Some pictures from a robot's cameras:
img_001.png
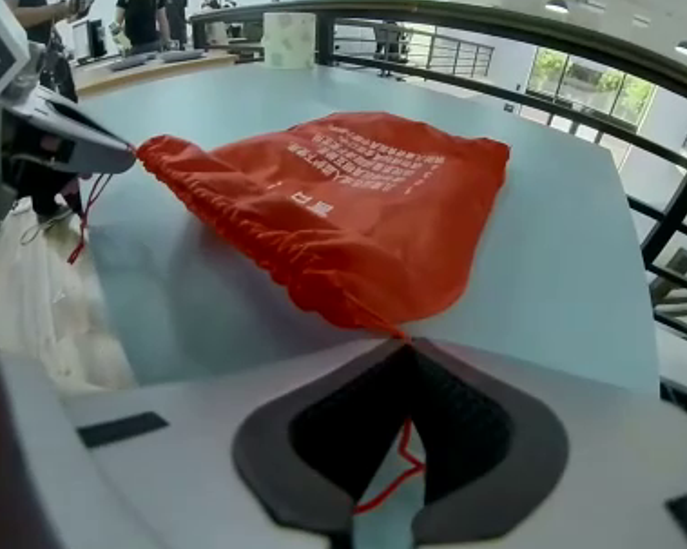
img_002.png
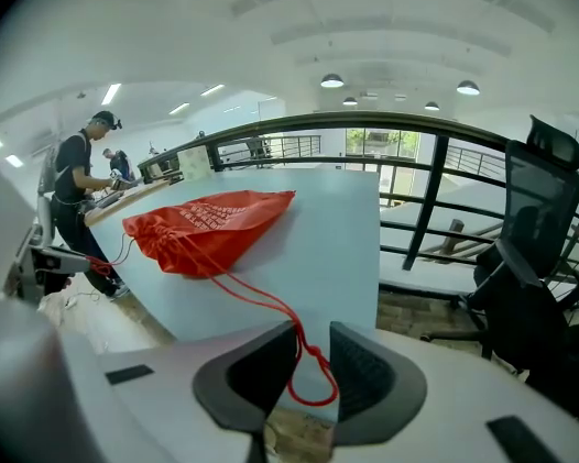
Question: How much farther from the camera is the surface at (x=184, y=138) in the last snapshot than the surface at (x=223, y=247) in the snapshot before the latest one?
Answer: 5234 millimetres

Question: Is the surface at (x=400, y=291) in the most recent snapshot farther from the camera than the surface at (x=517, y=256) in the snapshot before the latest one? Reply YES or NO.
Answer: YES

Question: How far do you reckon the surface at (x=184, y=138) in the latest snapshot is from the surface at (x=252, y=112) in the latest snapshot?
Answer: 2809 millimetres

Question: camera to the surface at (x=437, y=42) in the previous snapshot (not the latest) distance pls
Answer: 3585 millimetres

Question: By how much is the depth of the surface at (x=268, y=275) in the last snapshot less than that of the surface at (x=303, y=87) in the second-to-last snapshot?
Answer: 353 millimetres

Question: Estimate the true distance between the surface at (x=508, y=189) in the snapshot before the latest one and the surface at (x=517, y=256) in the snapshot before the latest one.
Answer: 118 millimetres

